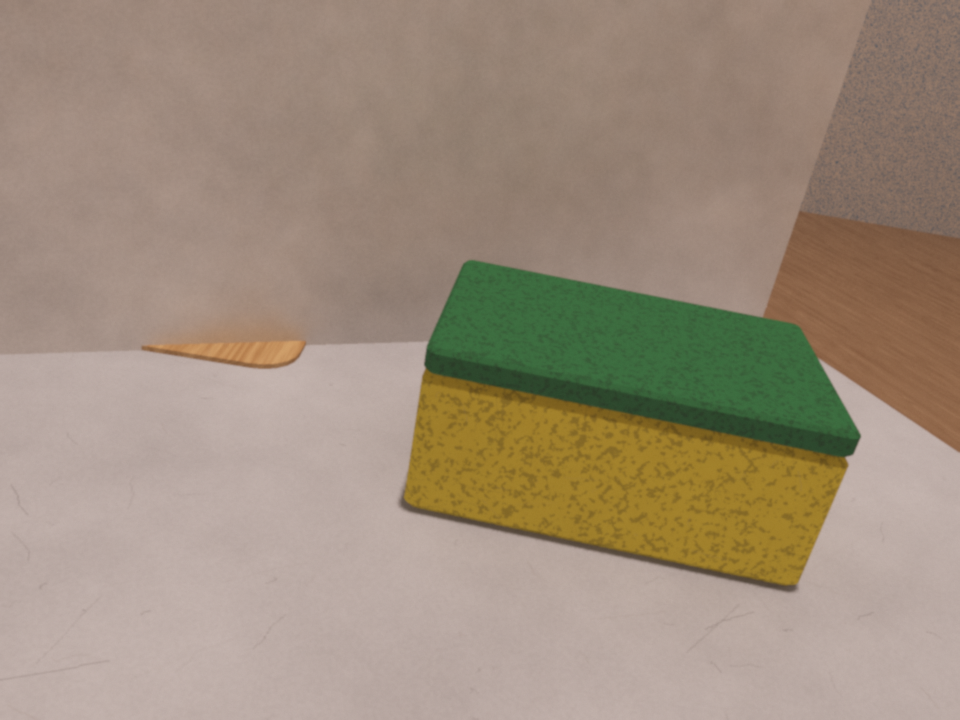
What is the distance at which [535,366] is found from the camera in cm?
16.8

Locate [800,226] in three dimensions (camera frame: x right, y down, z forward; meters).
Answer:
(1.423, -0.593, 3.710)

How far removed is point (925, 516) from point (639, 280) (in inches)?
4.48

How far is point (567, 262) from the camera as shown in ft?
0.89

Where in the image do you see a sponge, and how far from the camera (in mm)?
(628, 423), 170 mm

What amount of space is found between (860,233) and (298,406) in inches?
158.11

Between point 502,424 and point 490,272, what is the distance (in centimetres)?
5.3

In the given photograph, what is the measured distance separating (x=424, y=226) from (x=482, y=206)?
0.02 m

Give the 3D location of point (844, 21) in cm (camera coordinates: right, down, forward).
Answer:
(11.7, -10.8, 26.7)

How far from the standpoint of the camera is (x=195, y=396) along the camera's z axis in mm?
214

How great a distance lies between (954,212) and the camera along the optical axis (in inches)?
156.07

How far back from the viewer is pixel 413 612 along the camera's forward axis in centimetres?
15.8

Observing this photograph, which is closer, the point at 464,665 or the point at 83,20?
the point at 464,665

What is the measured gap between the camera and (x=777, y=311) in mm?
2657

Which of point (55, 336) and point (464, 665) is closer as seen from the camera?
point (464, 665)

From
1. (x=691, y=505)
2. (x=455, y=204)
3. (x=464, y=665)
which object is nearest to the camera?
(x=464, y=665)

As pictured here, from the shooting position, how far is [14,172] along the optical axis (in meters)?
0.20

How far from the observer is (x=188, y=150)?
0.21m
